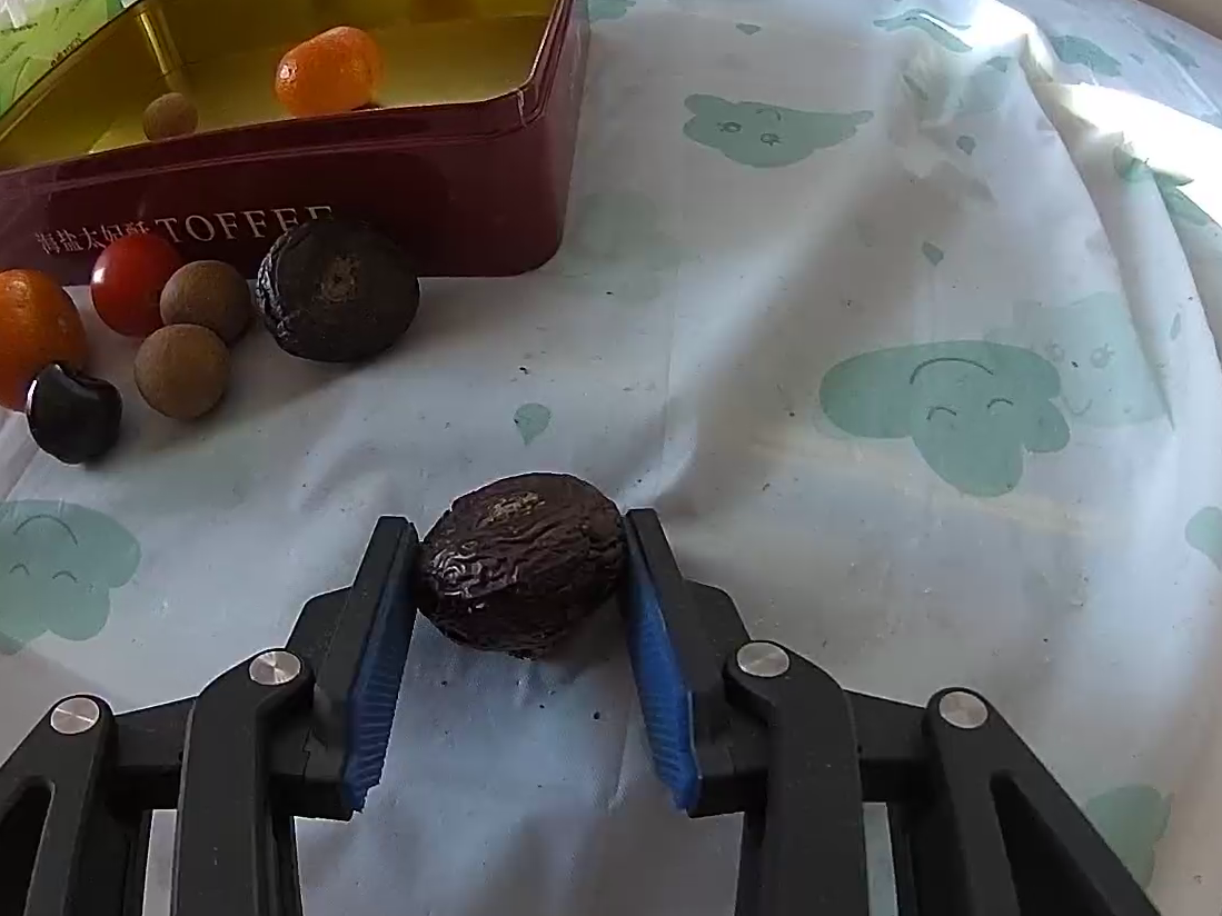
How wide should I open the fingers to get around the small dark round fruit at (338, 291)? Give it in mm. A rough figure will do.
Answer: Around 39 mm across.
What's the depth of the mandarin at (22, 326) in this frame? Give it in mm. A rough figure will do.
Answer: The camera is 151 mm from the mandarin at (22, 326).
